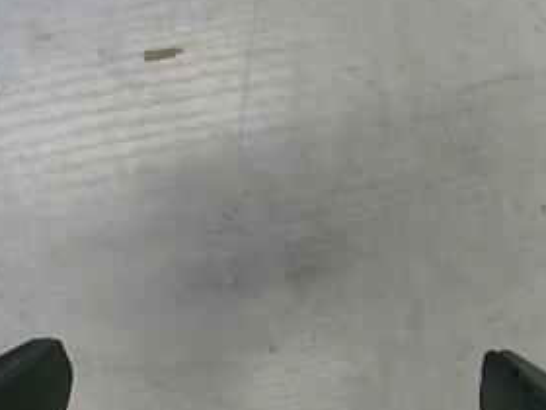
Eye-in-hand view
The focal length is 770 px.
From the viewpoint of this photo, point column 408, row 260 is 262 mm away.
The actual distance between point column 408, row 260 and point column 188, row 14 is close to 108 mm.
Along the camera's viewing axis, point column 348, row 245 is 259 mm out.
